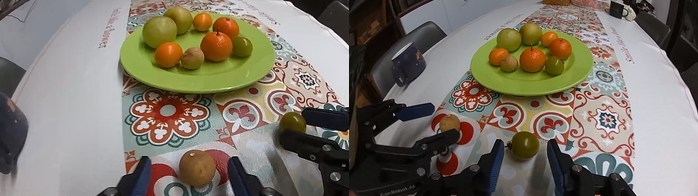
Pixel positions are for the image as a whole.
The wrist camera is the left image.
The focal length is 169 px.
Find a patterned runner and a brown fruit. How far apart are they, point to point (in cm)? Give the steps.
Patterned runner: at (295, 84), depth ≈ 18.9 cm
Brown fruit: at (197, 168), depth ≈ 11.1 cm
Gap across the image ≈ 15.7 cm
Depth gap = 18.9 - 11.1 = 7.8 cm
Total distance = √(gap across the image² + depth gap²) = √(15.7² + 7.8²) = 17.5 cm
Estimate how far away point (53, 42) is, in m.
0.339
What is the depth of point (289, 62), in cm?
21.7
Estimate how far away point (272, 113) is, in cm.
16.3
